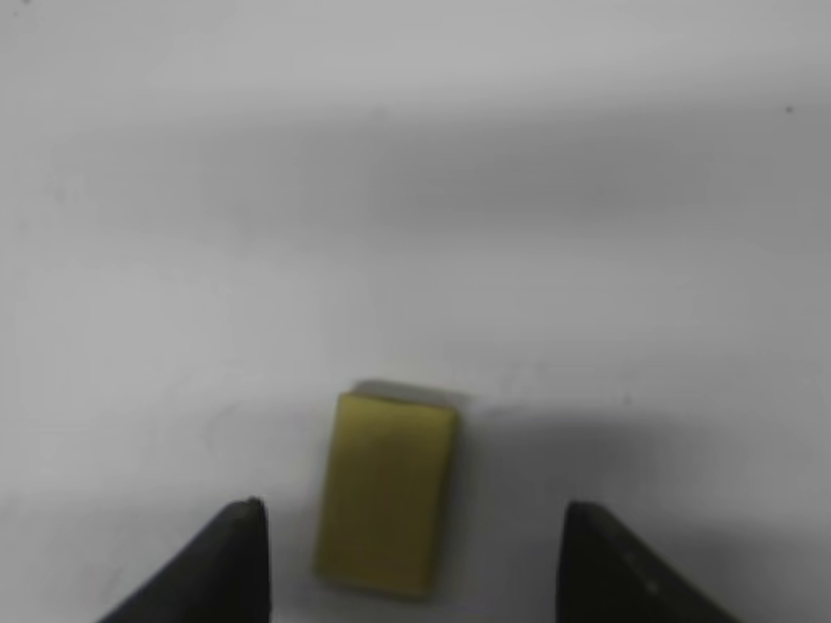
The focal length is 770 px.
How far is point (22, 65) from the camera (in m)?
0.157
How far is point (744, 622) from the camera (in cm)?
13.3
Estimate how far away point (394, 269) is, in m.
0.144
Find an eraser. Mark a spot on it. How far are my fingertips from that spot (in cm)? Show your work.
Where the fingertips would meet: pixel (408, 555), depth: about 12.0 cm
Eraser: pixel (386, 494), depth: about 13.4 cm
Forward = object depth - fingertip depth = 13.4 - 12.0 = 1.4 cm
Right of the fingertips: about -0.4 cm
Down from the fingertips: about -0.7 cm
Total distance = sqrt(forward^2 + right^2 + down^2) = sqrt(1.4^2 + (-0.4)^2 + (-0.7)^2) = 1.6 cm
